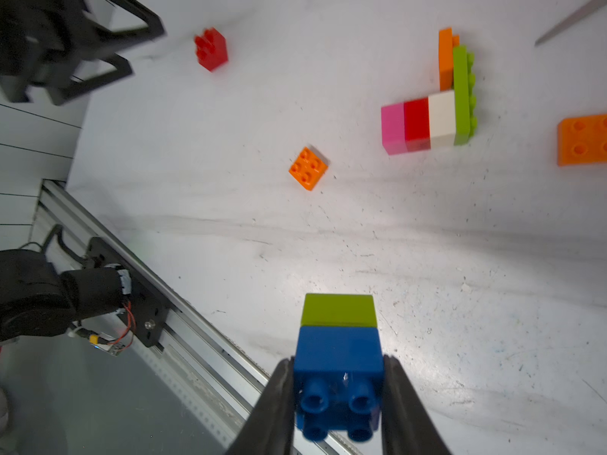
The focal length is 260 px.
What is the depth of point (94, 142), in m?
0.43
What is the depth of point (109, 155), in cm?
41.5
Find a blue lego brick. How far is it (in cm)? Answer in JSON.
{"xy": [337, 362], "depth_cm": 8.6}
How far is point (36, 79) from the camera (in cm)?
18.0
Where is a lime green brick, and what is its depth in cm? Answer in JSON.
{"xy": [330, 310], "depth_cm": 10.8}
